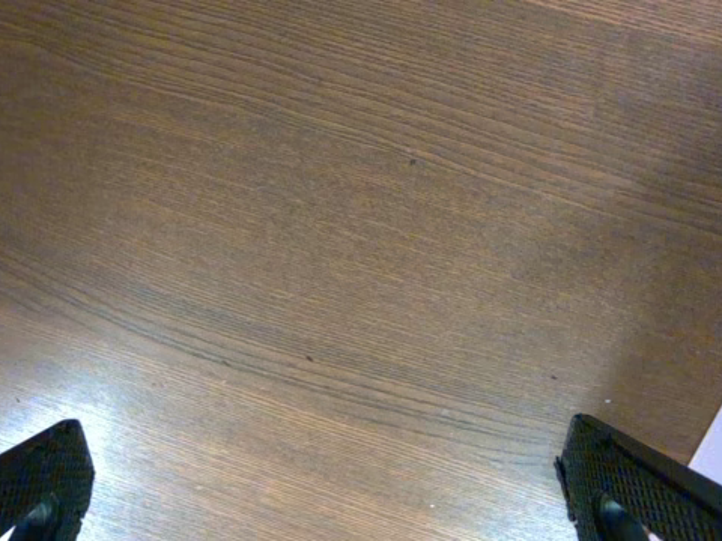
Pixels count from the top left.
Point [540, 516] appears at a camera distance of 32.3 centimetres.
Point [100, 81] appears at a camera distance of 31.2 centimetres.
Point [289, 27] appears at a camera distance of 30.2 centimetres.
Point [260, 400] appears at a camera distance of 32.6 centimetres.
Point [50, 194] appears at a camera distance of 32.1 centimetres.
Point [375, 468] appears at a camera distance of 32.6 centimetres.
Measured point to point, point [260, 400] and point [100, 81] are 23.8 centimetres apart.
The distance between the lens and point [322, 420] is 32.5 centimetres.
